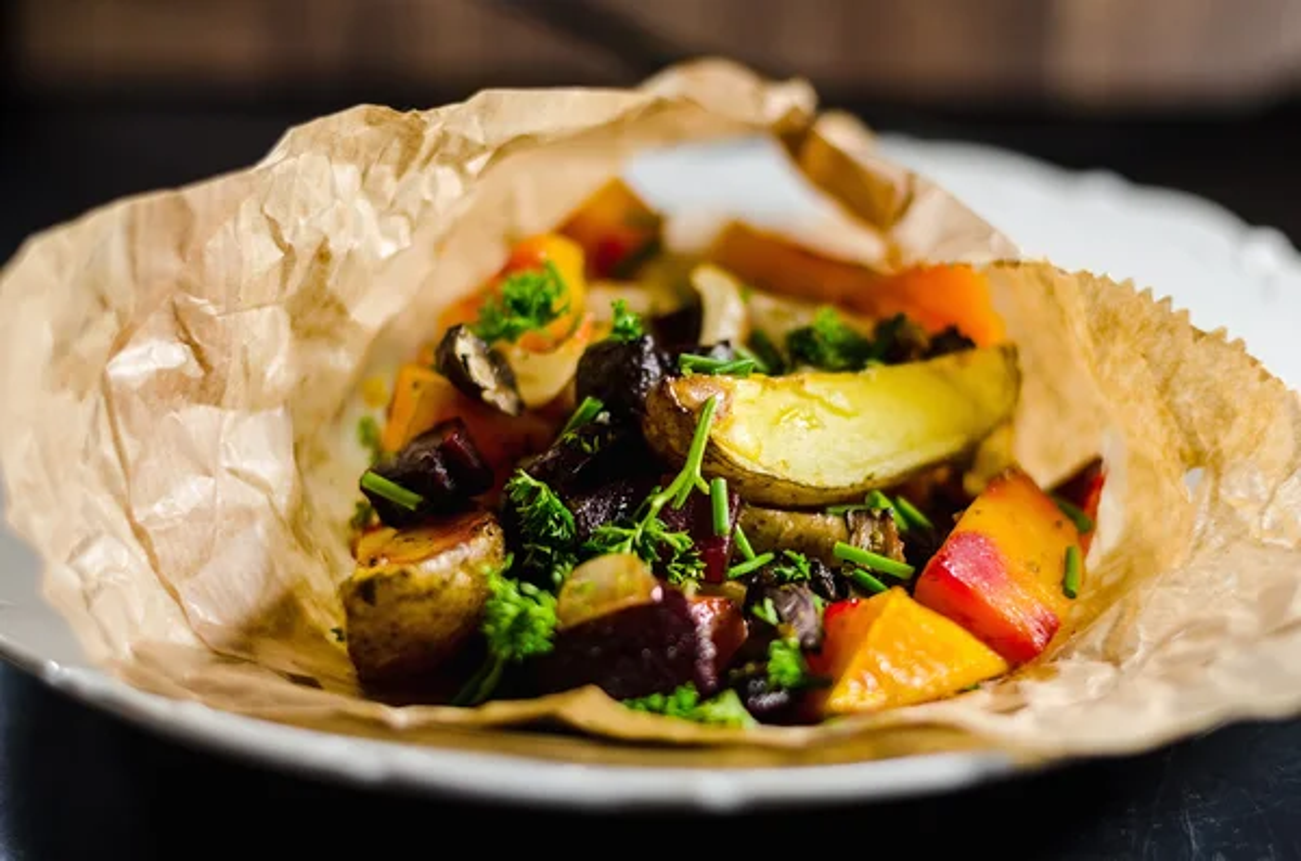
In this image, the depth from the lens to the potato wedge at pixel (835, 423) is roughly 43.7cm.
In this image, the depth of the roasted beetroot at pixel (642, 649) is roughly 38.6cm.
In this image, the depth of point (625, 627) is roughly 38.6cm.
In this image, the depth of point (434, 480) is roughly 42.2cm.
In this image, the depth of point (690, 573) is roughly 40.7cm.
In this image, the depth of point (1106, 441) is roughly 47.7cm.
